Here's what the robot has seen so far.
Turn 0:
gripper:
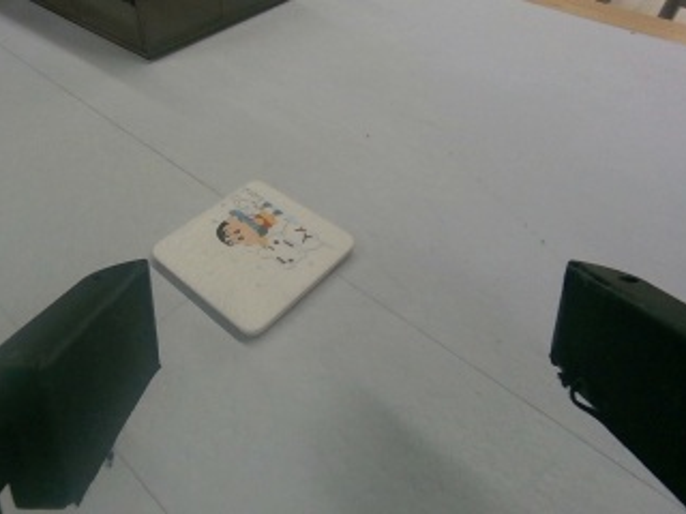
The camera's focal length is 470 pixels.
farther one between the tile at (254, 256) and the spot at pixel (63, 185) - The spot at pixel (63, 185).
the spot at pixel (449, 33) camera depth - 31.6 centimeters.
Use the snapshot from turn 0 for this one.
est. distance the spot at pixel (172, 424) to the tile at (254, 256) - 6.5 centimeters.
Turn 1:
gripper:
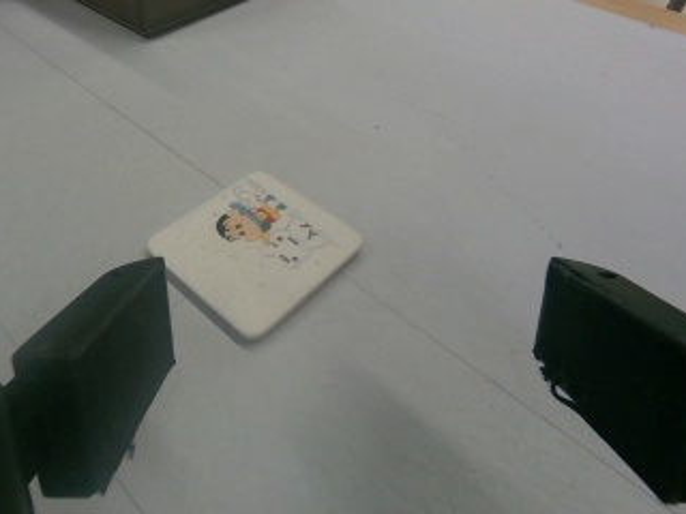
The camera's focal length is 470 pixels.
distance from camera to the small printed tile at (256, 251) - 16.2 centimeters.
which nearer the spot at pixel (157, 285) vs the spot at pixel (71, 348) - The spot at pixel (71, 348).
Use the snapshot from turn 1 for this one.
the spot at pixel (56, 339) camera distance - 6.4 centimeters.
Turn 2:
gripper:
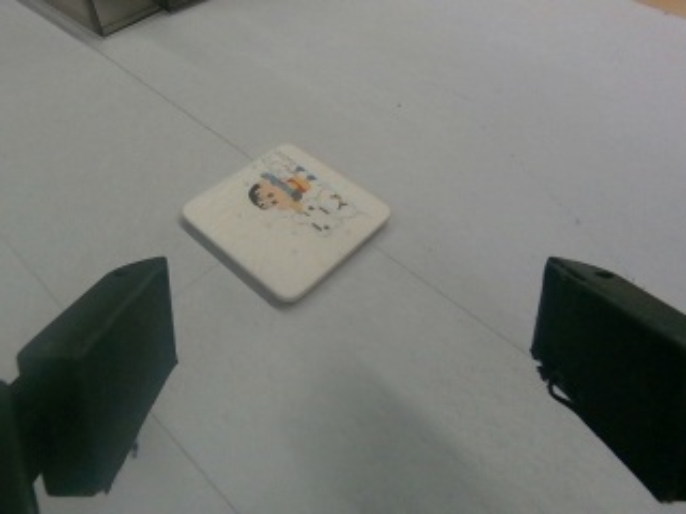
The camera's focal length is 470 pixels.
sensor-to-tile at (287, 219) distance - 16.9 centimeters.
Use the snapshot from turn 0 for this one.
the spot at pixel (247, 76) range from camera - 26.9 centimeters.
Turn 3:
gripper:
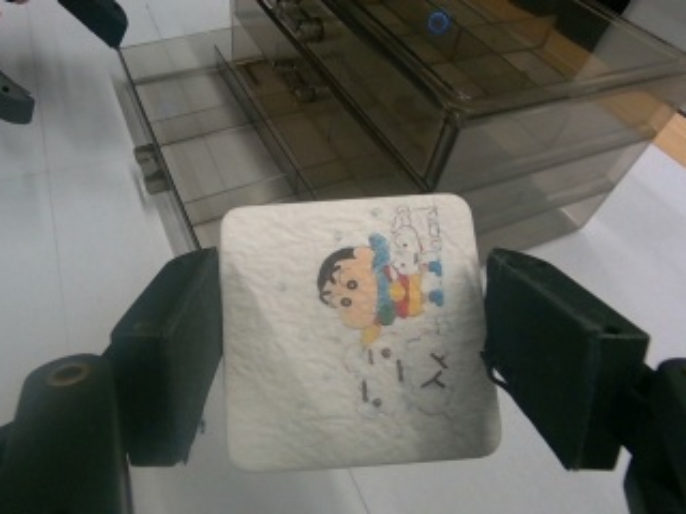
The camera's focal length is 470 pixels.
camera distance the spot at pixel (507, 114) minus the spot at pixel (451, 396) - 7.6 centimeters.
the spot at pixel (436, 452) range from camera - 8.2 centimeters.
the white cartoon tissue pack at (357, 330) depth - 8.4 centimeters.
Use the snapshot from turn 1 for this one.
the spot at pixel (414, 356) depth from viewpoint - 14.9 centimeters.
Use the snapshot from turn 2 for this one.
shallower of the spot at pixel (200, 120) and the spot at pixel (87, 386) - The spot at pixel (87, 386).
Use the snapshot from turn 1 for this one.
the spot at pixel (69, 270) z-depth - 15.8 centimeters.
